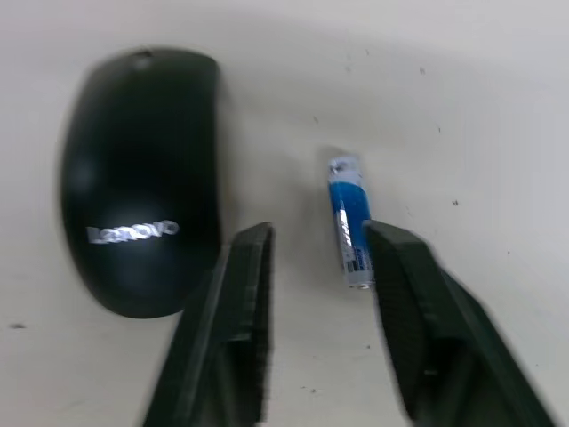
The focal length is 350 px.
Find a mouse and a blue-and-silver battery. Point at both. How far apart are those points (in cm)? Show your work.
Mouse: at (145, 222), depth ~ 10.9 cm
Blue-and-silver battery: at (348, 197), depth ~ 12.9 cm
Difference across the image ~ 6.9 cm
Depth difference = 12.9 - 10.9 = 2.0 cm
Total distance = sqrt(difference across the image**2 + depth difference**2) = sqrt(6.9**2 + 2.0**2) = 7.2 cm
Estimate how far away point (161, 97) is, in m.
0.13
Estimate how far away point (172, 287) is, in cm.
11.4
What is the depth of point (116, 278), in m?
0.11
